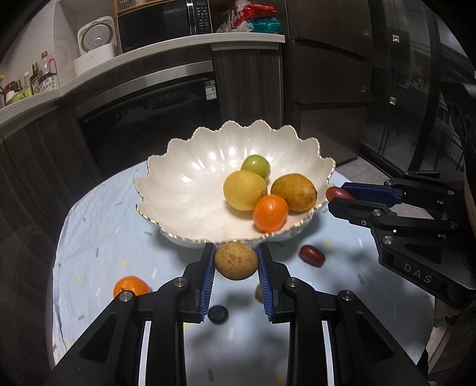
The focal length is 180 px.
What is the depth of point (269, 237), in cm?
16.9
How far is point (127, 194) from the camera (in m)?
0.323
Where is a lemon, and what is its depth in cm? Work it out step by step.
Position in the image: (243, 188)
Opposite edges: (230, 205), (257, 174)
Apparent size = √((257 − 230)² + (205 − 174)²) = 41 px
Real size ≈ 5.3 cm
Distance = focal length × real size ÷ apparent size = 180 × 5.3 ÷ 41 = 23.3 cm
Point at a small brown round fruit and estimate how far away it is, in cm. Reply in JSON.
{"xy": [235, 260], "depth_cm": 10.2}
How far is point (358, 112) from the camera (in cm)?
88.0
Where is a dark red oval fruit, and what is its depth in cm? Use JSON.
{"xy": [309, 254], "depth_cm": 19.0}
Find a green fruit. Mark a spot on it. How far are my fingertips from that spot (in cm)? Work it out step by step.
Where the fingertips would meet: pixel (235, 248), depth ≈ 13.1 cm
Green fruit: pixel (256, 164), depth ≈ 26.5 cm
Ahead = object depth − fingertip depth = 26.5 − 13.1 = 13.4 cm
Right of the fingertips ≈ 3.1 cm
Down from the fingertips ≈ -9.0 cm
Total distance = √(ahead² + right² + down²) = √(13.4² + 3.1² + (-9.0)²) = 16.4 cm
